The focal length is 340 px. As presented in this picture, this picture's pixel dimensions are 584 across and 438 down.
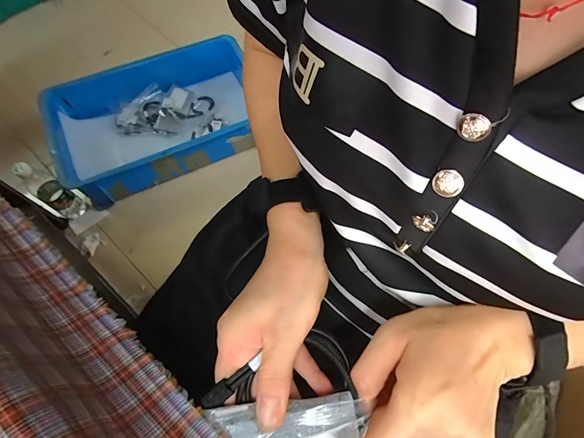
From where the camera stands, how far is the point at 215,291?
0.36 m

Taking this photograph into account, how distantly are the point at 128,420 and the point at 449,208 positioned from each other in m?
0.22

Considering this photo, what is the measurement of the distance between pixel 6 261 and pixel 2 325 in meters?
0.07

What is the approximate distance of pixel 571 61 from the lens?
0.14 m

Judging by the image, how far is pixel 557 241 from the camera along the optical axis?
0.544ft

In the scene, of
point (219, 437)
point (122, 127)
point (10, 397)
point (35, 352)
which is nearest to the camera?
point (10, 397)

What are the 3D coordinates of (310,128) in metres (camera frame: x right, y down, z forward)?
(0.012, -0.058, 0.215)

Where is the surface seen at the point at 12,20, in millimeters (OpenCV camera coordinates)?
(-1042, -744, 1285)

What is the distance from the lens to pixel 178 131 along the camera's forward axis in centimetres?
112.2

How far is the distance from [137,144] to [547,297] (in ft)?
3.65

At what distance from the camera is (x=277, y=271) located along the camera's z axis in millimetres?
238

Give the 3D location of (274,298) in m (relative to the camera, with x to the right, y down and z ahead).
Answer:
(-0.011, 0.052, 0.230)

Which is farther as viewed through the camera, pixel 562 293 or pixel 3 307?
pixel 3 307

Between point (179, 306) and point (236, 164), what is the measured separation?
751 millimetres

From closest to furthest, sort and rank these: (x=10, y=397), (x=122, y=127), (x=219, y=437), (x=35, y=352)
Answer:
(x=10, y=397) < (x=35, y=352) < (x=219, y=437) < (x=122, y=127)

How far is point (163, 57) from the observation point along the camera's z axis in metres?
1.04

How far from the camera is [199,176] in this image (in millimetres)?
1058

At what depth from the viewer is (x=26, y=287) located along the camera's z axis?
0.792ft

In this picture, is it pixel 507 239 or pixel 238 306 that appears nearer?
pixel 507 239

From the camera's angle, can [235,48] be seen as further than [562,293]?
Yes

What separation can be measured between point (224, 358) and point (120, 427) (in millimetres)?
65

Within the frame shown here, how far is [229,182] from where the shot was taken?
1.04 m

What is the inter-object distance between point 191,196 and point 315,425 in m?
0.87
